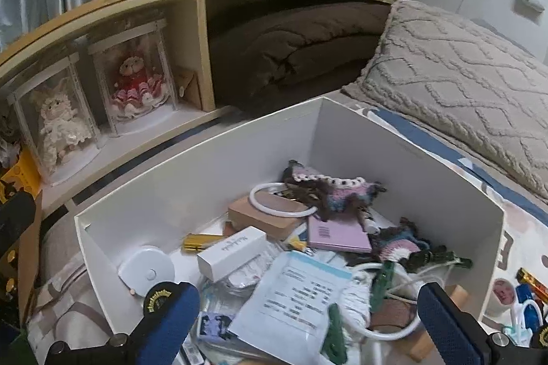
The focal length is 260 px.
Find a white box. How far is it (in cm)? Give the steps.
Location: (230, 254)
Endpoints: (225, 239), (241, 265)
Size in pixels = √((241 − 225)² + (265 − 239)²) = 31 px
Physical size ≈ 2.6 cm
Distance = focal length × physical size / size in pixels = 260 × 2.6 / 31 = 21.8 cm
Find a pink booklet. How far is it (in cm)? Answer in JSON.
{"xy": [343, 233], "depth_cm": 27.6}
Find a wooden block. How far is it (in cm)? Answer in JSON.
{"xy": [417, 346], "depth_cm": 17.5}
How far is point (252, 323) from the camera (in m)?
0.174
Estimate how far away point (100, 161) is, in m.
0.354
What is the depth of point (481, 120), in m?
0.482
